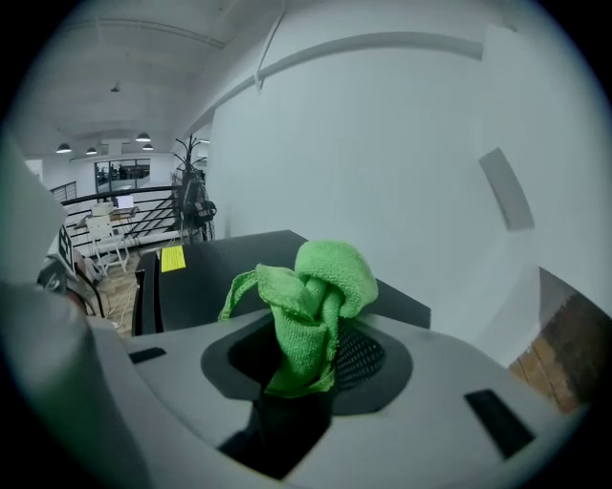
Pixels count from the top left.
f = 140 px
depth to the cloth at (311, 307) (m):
0.08
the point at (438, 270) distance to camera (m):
0.39
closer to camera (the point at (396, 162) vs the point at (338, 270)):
point at (338, 270)
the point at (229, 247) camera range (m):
0.28
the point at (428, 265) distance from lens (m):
0.40
